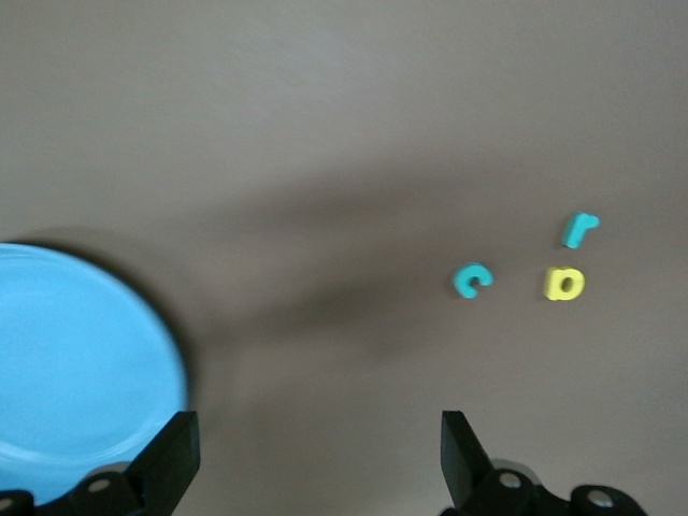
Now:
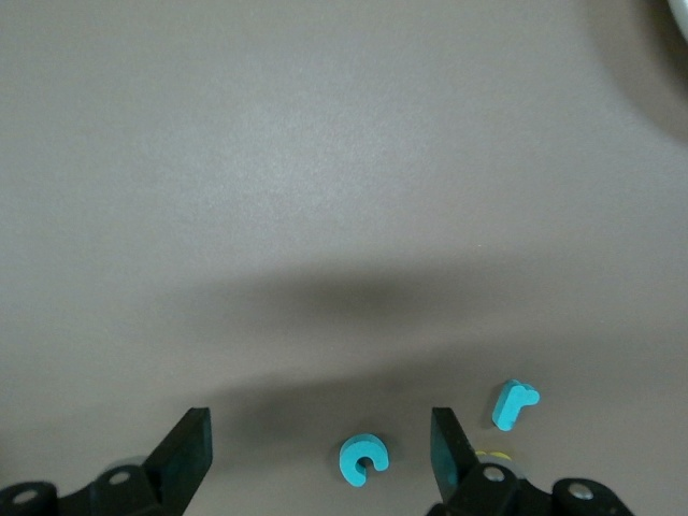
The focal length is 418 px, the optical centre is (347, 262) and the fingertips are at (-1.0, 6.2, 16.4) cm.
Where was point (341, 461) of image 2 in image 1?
[455, 282]
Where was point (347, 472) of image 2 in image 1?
[461, 289]
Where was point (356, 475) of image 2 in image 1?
[468, 290]
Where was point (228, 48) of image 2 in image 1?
out of view
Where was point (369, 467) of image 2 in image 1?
[478, 284]
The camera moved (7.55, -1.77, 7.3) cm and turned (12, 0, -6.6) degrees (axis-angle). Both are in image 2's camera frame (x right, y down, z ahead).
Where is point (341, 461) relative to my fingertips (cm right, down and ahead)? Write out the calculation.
Same point in image 1: (455, 282)
Lens distortion: small
Corrected for the turn = (455, 282) rotated by (-12, 0, 6.6) degrees = (451, 385)
Parallax in x = 451 - 341 = 110 px
Pixels from centre = 451 - 347 = 104 px
Depth = (focal length * move right - pixels from centre * move ahead) / parallax = (418 * 7.55 - 104 * 7.3) / 110 = (3155.9 - 759.2) / 110 = 2396.7 / 110 = 21.8 cm
Right of the camera = (x - centre x) * depth / focal length = (341 - 347) * 21.8 / 418 = -0.3 cm
Down from the camera = (y - centre y) * depth / focal length = (461 - 262) * 21.8 / 418 = 10.4 cm
From the fingertips = (right, down, depth) - fingertips = (-0.3, 10.4, 21.8) - (-1.0, 6.2, 16.4) = (0.7, 4.2, 5.4) cm
If I closed now, would that point be between the fingertips? no
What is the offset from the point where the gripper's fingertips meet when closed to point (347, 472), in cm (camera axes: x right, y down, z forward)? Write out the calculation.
Same point in image 1: (461, 289)
Lens distortion: small
Corrected for the turn = (461, 289) rotated by (-12, 0, 6.6) degrees = (456, 393)
Parallax in x = 456 - 347 = 109 px
Pixels from centre = 456 - 347 = 109 px
Depth = (focal length * move right - pixels from centre * move ahead) / parallax = (418 * 7.55 - 109 * 7.3) / 109 = (3155.9 - 795.7) / 109 = 2360.2 / 109 = 21.7 cm
Right of the camera = (x - centre x) * depth / focal length = (347 - 347) * 21.7 / 418 = 0.0 cm
Down from the camera = (y - centre y) * depth / focal length = (472 - 262) * 21.7 / 418 = 10.9 cm
From the fingertips = (right, down, depth) - fingertips = (0.0, 10.9, 21.7) - (-1.0, 6.2, 16.4) = (1.0, 4.7, 5.3) cm
If I closed now, would that point be between the fingertips? no
